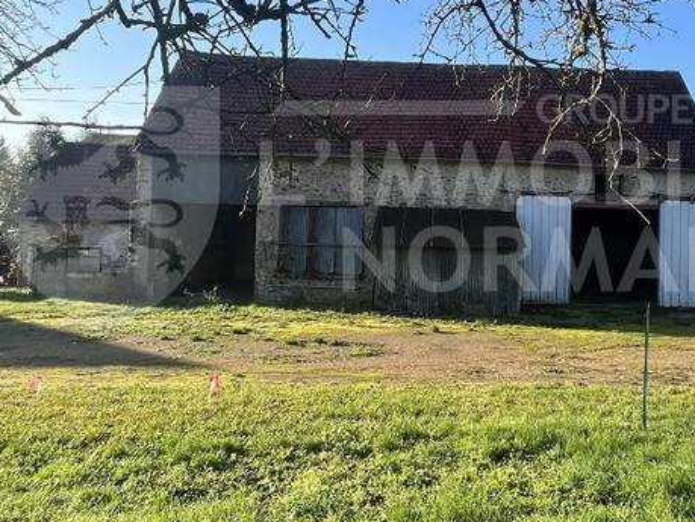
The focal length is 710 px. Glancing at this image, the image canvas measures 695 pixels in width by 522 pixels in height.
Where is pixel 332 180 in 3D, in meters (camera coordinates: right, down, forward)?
(-0.25, -2.17, 19.05)

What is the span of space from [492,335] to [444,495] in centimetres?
1041

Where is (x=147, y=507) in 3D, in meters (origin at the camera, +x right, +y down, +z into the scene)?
(-1.12, 1.44, 4.60)

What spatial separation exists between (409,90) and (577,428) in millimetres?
15863

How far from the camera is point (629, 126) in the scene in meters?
3.78

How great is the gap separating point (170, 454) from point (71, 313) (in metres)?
13.3

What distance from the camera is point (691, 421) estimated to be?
632cm

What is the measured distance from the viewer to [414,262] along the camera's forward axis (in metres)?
17.8

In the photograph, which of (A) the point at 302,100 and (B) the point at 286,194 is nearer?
(A) the point at 302,100

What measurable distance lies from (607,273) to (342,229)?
8.98 metres

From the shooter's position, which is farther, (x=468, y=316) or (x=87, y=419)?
(x=468, y=316)

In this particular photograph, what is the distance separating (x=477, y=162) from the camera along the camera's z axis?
18925mm

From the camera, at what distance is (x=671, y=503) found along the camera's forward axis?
412 cm

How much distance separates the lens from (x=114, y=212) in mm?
20059

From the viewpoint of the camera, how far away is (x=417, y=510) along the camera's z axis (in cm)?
425

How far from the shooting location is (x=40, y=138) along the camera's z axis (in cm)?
303

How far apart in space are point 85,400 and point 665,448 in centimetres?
569

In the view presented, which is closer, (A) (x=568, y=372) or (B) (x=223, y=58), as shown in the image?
(B) (x=223, y=58)

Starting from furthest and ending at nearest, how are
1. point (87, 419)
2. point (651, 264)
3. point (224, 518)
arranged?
point (651, 264)
point (87, 419)
point (224, 518)

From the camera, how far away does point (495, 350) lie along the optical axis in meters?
12.4

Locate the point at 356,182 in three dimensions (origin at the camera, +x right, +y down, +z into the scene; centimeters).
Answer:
(38, -213, 1896)

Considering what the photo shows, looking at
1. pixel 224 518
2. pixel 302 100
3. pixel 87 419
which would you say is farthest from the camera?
pixel 87 419

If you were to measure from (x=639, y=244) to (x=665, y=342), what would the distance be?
9058mm
